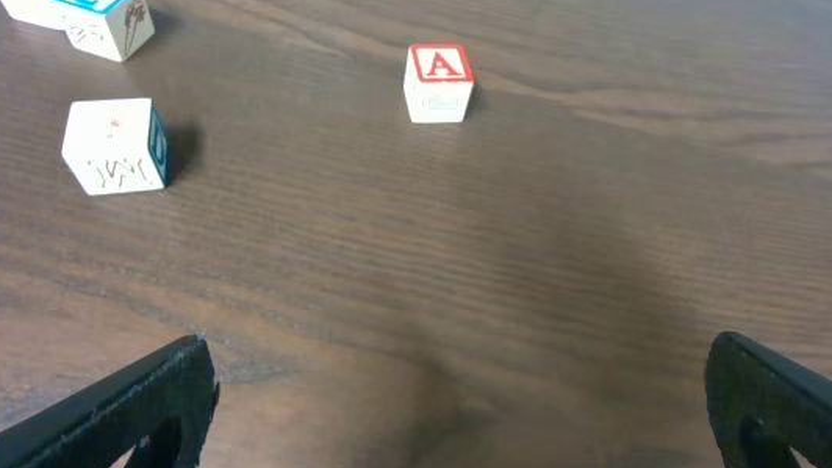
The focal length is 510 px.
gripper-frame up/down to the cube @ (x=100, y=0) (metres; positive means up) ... +0.053
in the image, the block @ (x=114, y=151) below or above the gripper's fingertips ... above
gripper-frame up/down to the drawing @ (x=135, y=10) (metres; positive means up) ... +0.047
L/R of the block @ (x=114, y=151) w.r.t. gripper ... left
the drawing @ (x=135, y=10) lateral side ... left
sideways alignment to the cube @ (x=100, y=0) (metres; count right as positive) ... -0.173
